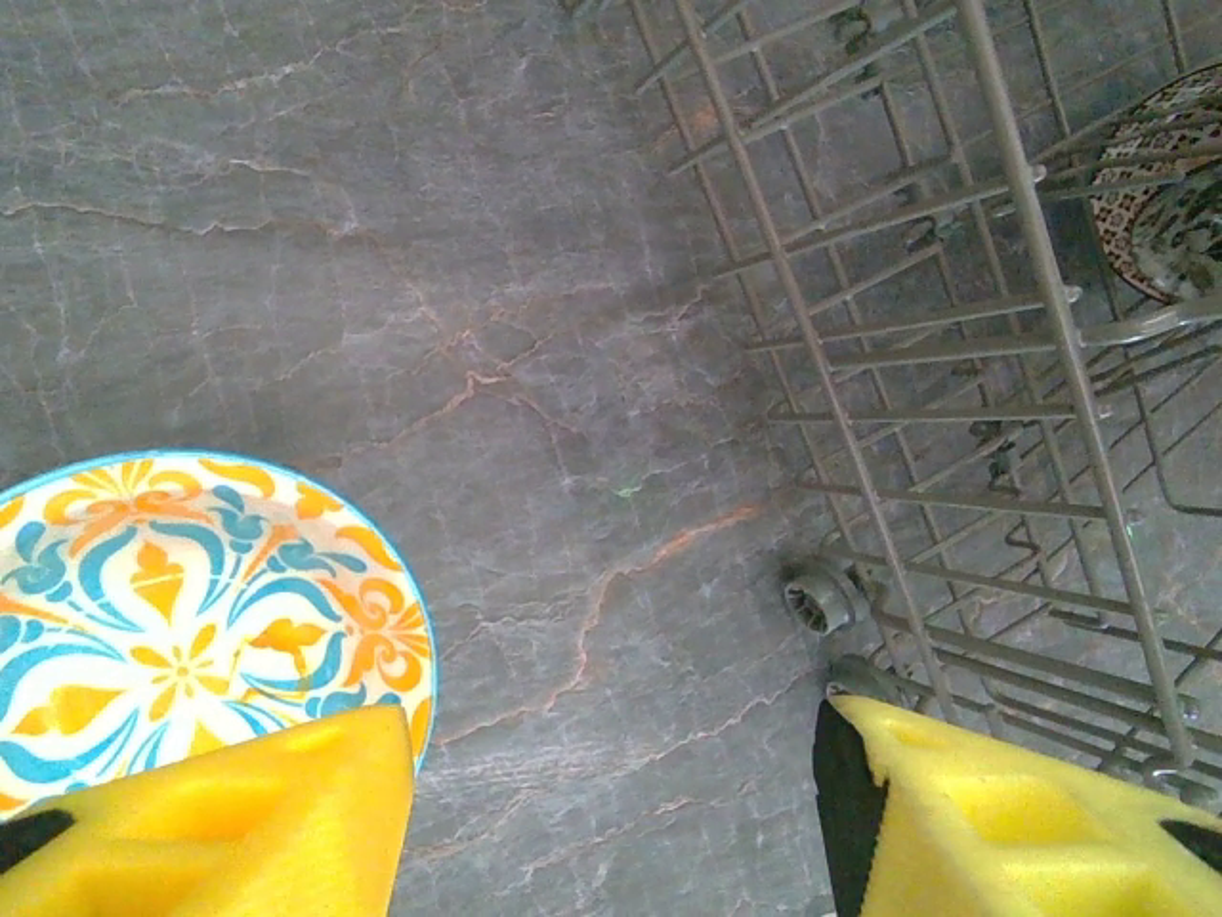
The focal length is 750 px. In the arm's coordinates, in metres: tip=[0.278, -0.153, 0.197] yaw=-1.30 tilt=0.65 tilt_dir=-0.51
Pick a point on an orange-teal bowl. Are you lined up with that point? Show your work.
Orange-teal bowl: pixel (172, 612)
Where the gripper would land if it went straight down: (406, 592)
Gap right in the image ≈ -0.057 m
Gap up in the image ≈ -0.006 m
Image right, in the arm's axes = (cos(yaw), sin(yaw)) = (cos(-1.30), sin(-1.30)) = (0.267, -0.964)
Image up, in the arm's axes = (-sin(yaw), cos(yaw)) = (0.964, 0.267)
Move = gap right × image right + gap up × image up = -0.057 × (0.267, -0.964) + (-0.006) × (0.964, 0.267) = (-0.021, 0.053) m
Goal = tip + move = (0.278, -0.153) + (-0.021, 0.053) = (0.257, -0.100) m
Length of the move = √((-0.021)² + 0.053²) = 0.057 m
Lined up (within 0.02 m)? 0.057 ≥ 0.02, so no
